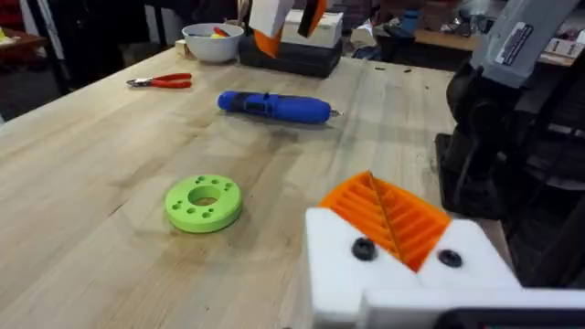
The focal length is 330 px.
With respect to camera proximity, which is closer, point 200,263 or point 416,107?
point 200,263

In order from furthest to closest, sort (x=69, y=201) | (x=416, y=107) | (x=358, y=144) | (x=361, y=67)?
1. (x=361, y=67)
2. (x=416, y=107)
3. (x=358, y=144)
4. (x=69, y=201)

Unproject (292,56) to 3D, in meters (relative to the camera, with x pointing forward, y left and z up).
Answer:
(0.786, -0.007, 0.264)

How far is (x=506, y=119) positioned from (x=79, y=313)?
49.8cm

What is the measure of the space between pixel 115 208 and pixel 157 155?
0.12 m

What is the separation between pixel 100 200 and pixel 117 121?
0.22m

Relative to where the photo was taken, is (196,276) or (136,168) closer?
(196,276)

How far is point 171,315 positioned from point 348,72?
70.8cm

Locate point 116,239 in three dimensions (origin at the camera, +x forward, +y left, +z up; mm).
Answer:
(362, 188, -78)

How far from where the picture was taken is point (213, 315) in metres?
0.30

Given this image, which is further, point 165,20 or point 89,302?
point 165,20

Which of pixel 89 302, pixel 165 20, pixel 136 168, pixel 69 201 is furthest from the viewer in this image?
pixel 165 20

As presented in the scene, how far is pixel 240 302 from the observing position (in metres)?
0.31

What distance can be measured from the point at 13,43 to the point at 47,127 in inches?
41.26

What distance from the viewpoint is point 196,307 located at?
0.30 meters

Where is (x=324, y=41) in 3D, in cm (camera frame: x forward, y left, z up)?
(79.1, -8.3, 30.0)

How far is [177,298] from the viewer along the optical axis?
0.31 m

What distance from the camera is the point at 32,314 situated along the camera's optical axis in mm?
289

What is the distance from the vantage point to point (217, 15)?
1562mm

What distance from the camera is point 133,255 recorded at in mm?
346

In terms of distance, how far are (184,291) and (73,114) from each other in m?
0.45

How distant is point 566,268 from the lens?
24.8 cm

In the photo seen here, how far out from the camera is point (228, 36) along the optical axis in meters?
0.86
